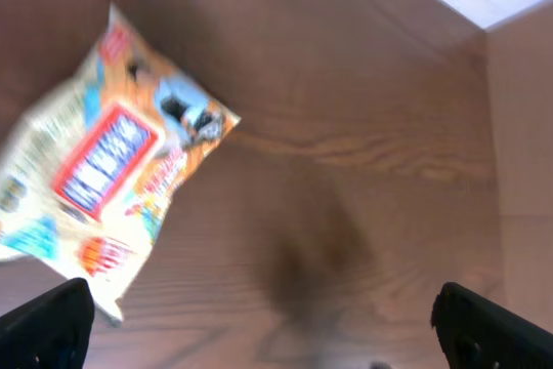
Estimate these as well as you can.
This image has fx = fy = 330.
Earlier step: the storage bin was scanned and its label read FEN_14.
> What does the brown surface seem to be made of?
Wood, or something wood-like
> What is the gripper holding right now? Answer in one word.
Nothing
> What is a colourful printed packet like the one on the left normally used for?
Holding food such as snacks
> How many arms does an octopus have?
An octopus has eight arms.
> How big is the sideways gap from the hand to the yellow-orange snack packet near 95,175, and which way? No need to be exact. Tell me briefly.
Best guess: 13 centimetres left.
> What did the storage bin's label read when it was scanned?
The storage bin's label read FEN_14.
